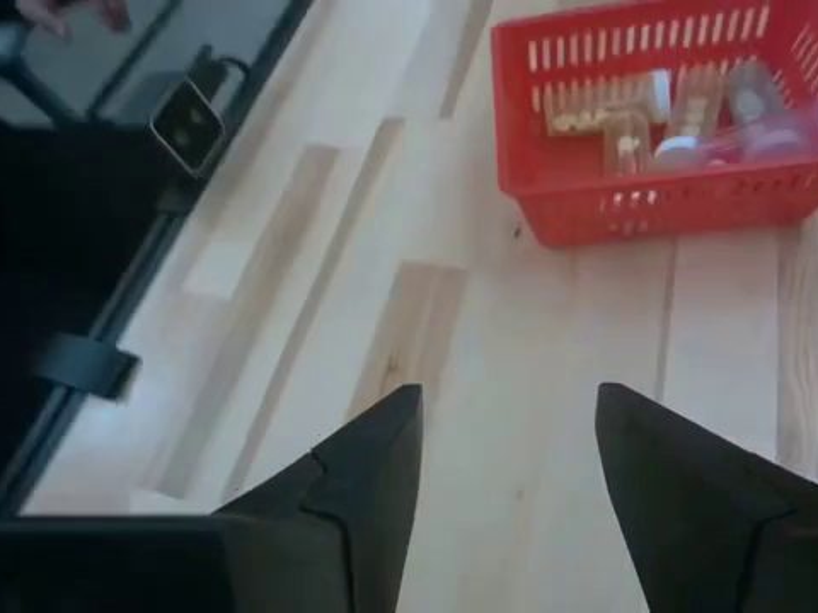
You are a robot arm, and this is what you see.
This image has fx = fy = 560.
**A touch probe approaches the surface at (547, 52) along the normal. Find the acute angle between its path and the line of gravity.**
73°

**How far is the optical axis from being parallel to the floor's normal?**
31°

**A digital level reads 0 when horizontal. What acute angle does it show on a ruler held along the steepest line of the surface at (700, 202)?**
84°

